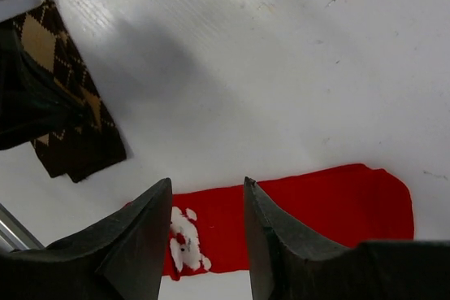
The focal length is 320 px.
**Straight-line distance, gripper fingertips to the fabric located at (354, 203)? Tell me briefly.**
The gap between the jaw tips and the fabric located at (354, 203) is about 0.152 meters.

